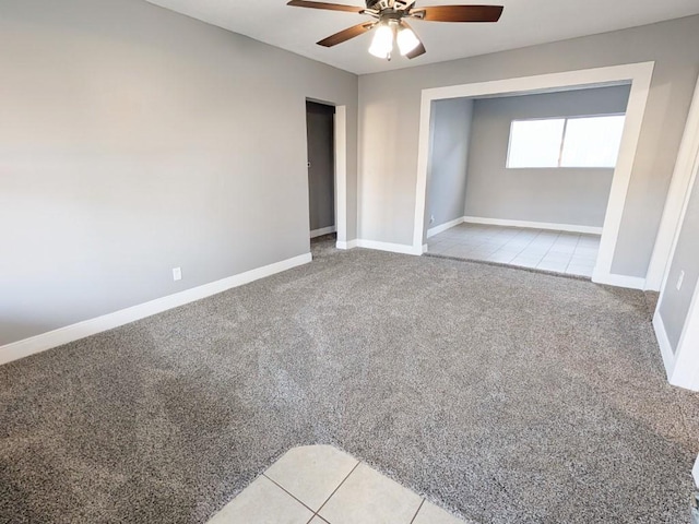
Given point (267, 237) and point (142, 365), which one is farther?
point (267, 237)

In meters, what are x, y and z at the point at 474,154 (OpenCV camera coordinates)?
(2.62, -2.26, 6.98)

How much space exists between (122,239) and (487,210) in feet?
21.5

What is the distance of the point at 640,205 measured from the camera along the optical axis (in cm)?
329

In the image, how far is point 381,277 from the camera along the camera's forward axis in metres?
3.82

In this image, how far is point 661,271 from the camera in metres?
3.24

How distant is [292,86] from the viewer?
3756mm

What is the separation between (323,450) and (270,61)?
11.8 ft

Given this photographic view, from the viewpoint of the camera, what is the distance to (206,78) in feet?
9.66

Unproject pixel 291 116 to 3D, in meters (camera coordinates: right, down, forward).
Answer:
(-0.67, -1.66, 3.80)

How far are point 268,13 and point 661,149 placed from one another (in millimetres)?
3716

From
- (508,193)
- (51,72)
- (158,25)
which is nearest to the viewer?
(51,72)

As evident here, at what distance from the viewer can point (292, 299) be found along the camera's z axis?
321 centimetres

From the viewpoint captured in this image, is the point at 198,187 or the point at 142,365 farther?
the point at 198,187

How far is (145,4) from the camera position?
2.49 m

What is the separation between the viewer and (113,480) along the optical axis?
1.35 meters

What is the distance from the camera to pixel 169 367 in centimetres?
213

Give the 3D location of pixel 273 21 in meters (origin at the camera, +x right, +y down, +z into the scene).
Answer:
(-0.65, -2.07, 2.86)

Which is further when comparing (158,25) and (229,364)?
(158,25)

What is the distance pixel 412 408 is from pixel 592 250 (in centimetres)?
459

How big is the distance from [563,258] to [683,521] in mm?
3866

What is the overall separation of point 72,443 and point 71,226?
5.01 feet

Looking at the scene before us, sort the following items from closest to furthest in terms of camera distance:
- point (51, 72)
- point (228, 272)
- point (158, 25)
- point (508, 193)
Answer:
point (51, 72), point (158, 25), point (228, 272), point (508, 193)
